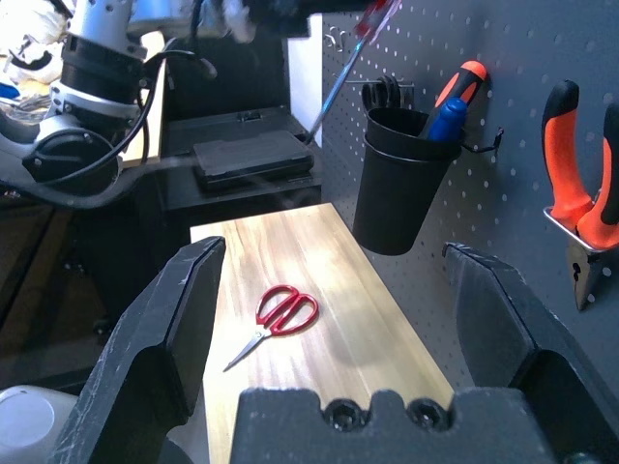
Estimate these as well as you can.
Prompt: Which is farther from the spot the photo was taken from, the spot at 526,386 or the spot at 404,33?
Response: spot at 404,33

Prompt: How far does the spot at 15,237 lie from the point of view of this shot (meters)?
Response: 1.619

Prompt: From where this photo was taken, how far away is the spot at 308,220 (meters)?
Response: 0.753

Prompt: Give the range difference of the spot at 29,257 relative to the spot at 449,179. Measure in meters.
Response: 1.140

